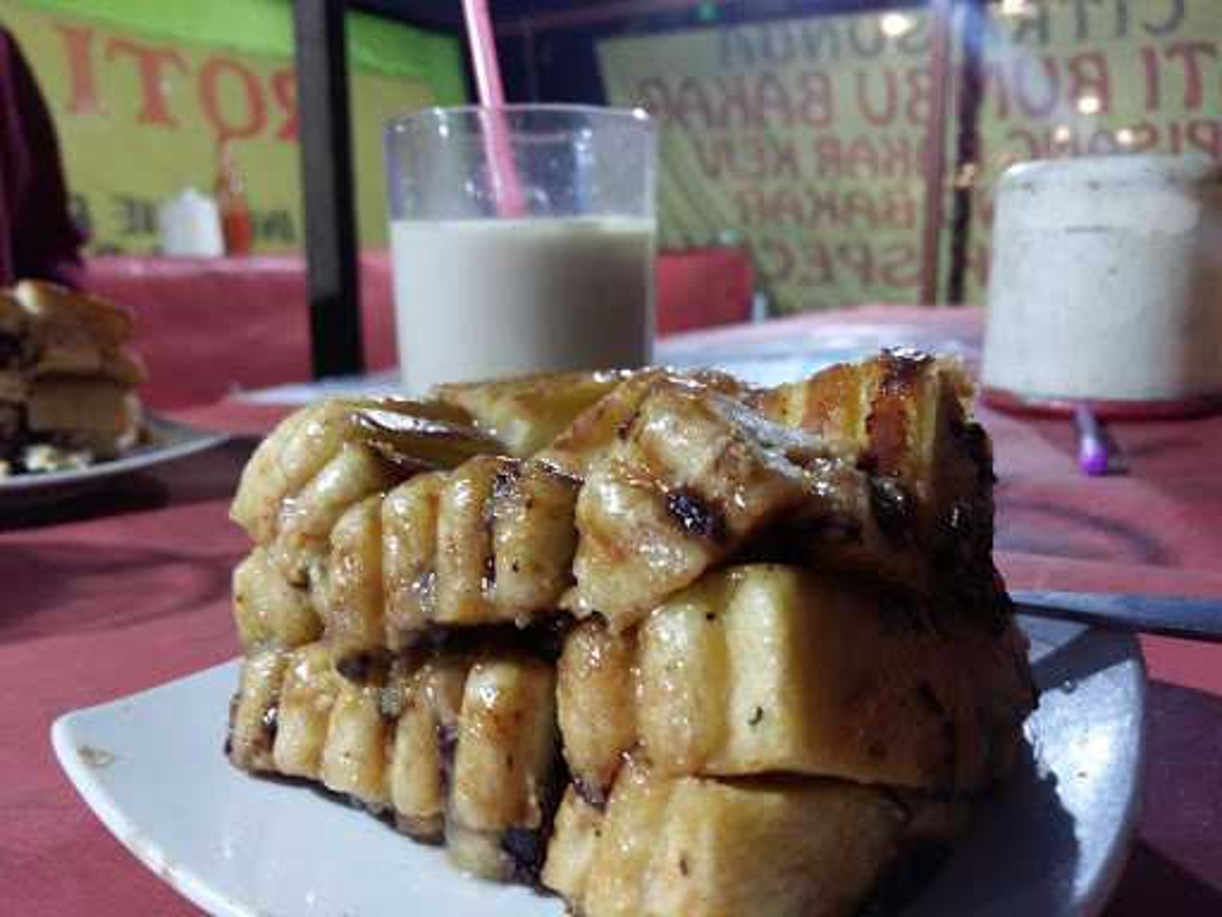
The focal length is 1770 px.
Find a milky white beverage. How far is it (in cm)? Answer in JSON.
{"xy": [521, 297], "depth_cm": 48.7}
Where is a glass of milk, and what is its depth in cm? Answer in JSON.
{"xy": [521, 239], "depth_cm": 48.2}
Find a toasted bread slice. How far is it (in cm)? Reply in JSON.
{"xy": [793, 688], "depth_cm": 25.4}
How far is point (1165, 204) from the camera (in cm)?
46.2
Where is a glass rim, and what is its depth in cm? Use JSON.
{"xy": [514, 111], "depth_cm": 46.9}
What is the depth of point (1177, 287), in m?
0.463
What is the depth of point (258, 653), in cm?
30.0
